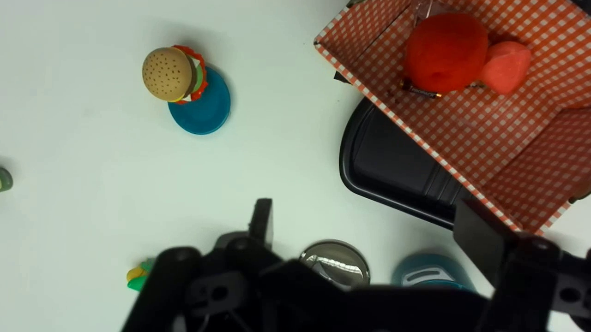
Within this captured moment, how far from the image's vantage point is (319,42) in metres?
0.33

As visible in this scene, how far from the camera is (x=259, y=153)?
49.8 cm

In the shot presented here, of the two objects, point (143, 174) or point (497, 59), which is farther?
point (143, 174)

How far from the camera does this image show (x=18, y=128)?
1.917 feet

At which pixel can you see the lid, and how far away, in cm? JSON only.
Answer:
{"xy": [339, 260], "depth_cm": 51.3}

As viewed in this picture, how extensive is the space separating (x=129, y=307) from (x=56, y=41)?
1.556 ft

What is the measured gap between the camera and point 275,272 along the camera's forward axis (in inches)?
3.69

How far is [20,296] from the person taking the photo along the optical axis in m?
0.69

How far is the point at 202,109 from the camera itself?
1.621ft

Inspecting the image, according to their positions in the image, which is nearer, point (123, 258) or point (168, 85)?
point (168, 85)

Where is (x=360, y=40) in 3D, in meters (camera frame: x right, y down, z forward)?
(0.072, -0.143, 0.380)

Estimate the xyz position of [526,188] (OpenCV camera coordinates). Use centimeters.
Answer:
(22.9, 2.1, 33.8)

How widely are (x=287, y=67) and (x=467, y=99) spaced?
22.8 centimetres

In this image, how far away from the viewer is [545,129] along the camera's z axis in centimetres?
36.9

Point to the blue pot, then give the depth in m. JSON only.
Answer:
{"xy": [431, 268], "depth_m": 0.408}

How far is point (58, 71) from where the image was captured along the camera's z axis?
53.8 cm

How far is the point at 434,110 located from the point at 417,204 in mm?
128

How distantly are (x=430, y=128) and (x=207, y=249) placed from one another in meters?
0.39

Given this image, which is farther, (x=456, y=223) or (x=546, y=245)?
(x=456, y=223)
